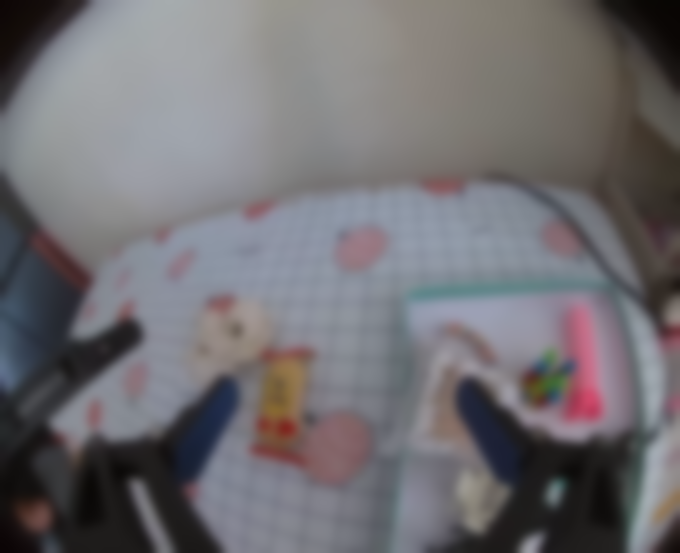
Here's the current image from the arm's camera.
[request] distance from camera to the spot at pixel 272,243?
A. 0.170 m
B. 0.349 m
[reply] B.
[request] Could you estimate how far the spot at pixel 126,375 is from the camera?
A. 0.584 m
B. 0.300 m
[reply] B.
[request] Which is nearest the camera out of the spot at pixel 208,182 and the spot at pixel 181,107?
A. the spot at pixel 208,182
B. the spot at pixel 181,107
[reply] B.
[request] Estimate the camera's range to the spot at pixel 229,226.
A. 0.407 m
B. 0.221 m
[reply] A.
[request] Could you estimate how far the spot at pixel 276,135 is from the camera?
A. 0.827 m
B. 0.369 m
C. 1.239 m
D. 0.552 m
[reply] B.
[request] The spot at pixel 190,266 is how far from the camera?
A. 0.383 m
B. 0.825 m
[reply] A.
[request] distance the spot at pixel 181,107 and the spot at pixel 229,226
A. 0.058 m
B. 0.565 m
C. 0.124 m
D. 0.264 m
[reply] D.
